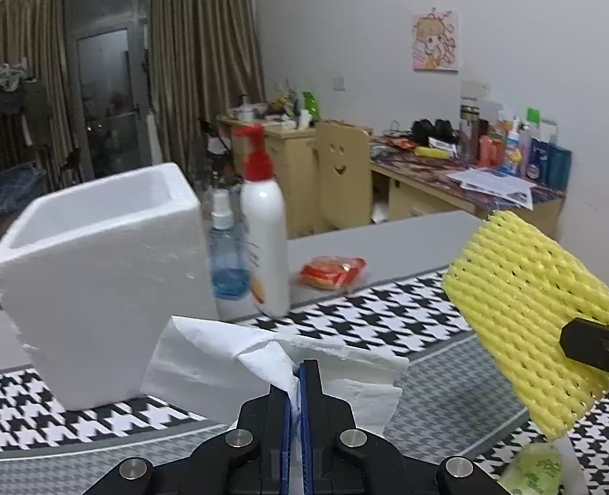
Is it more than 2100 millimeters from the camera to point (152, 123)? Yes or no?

yes

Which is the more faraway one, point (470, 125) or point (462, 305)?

point (470, 125)

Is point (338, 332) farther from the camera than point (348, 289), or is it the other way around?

point (348, 289)

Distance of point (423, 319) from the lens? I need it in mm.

around 360 millimeters

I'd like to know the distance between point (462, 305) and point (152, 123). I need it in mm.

around 3856 millimeters

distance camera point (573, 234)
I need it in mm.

around 939 millimeters

